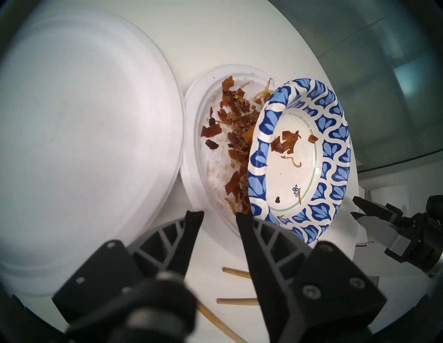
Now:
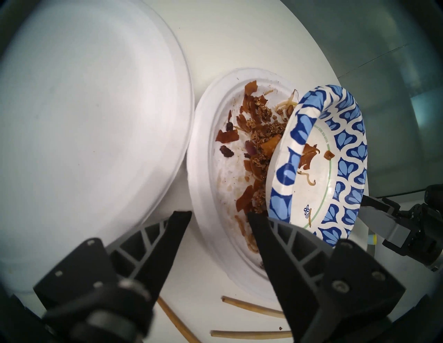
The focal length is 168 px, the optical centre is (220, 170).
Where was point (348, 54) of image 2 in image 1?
[327, 32]
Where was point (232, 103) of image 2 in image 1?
[212, 100]
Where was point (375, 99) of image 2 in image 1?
[359, 73]
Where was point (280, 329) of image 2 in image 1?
hidden
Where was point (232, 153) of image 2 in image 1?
[217, 145]
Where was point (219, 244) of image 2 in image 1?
[213, 222]
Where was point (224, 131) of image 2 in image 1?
[208, 126]
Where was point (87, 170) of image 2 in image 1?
[97, 176]
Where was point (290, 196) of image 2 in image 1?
[264, 176]
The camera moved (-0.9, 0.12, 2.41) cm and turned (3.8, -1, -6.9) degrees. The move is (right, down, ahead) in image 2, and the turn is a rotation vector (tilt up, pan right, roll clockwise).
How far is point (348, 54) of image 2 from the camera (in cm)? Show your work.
In image 1: (327, 32)
Lens distortion: too large to triangulate
Depth: about 52.8 cm
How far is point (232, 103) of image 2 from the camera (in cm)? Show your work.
In image 1: (212, 100)
Lens distortion: small
Without the rotation = (212, 100) rotated by (-3.8, 1, 6.9) degrees = (223, 112)
Disparity in x = 223 - 232 = -9 px, too small to triangulate
Depth: about 17.0 cm
